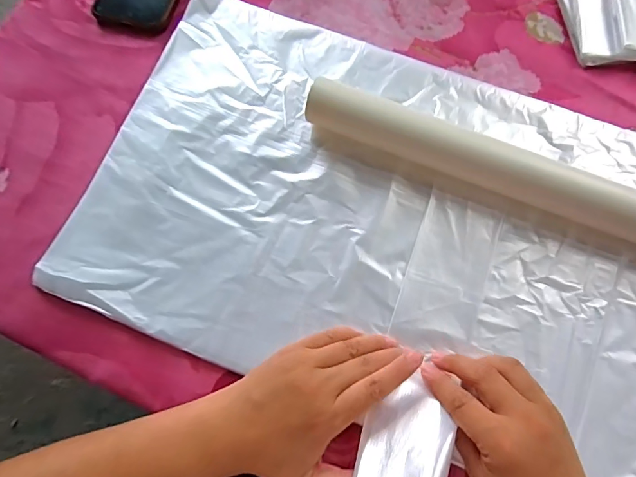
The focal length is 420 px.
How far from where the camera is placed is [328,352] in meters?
0.29

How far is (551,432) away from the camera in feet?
0.80

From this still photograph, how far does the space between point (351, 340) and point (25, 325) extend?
266mm

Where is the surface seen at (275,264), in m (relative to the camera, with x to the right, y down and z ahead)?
(-0.031, 0.021, 0.350)

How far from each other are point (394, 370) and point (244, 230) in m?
0.17

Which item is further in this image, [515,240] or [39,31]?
[39,31]

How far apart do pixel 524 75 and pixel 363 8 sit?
0.17m

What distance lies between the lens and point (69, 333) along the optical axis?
359 mm

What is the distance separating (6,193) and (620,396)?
0.53 metres

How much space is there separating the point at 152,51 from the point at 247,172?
157 mm

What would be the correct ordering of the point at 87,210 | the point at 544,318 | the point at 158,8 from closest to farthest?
the point at 544,318 < the point at 87,210 < the point at 158,8

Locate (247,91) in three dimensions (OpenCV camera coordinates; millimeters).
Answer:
(-61, -133, 388)

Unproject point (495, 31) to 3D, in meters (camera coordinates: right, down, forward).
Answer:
(0.171, -0.198, 0.378)

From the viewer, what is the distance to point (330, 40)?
38.8 centimetres

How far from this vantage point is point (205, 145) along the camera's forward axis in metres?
0.38

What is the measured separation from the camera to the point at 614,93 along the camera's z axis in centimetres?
34.7

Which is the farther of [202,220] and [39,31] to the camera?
[39,31]

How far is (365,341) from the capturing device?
0.30 meters

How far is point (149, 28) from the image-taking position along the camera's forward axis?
16.61 inches

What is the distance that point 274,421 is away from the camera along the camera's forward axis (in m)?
0.28

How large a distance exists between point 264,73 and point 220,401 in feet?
0.92

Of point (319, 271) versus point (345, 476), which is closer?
point (345, 476)

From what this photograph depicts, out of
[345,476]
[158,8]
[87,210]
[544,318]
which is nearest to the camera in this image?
[345,476]
